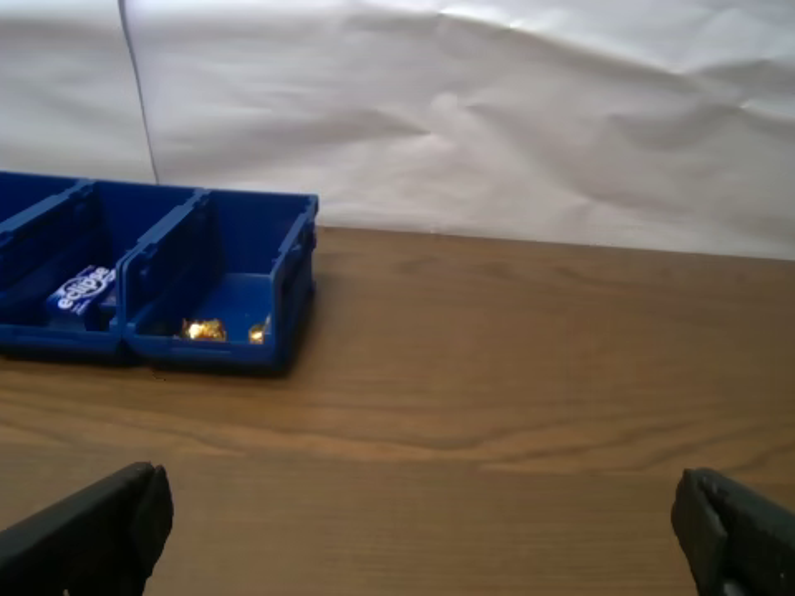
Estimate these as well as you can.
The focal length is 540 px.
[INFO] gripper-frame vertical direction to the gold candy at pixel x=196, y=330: down
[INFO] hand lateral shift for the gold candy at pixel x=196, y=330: 16.8 cm to the left
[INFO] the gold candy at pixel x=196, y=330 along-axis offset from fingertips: 24.9 cm
